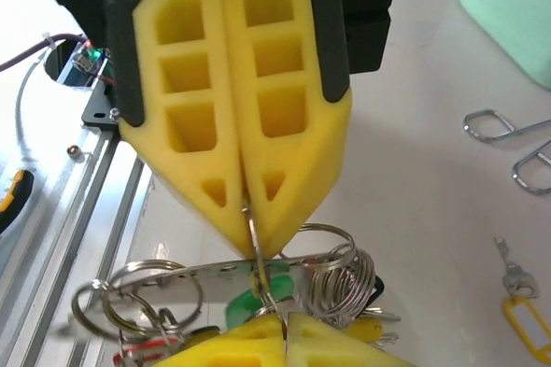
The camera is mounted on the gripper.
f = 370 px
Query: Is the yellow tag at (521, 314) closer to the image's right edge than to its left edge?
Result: yes
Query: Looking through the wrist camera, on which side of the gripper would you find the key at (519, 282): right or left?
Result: right
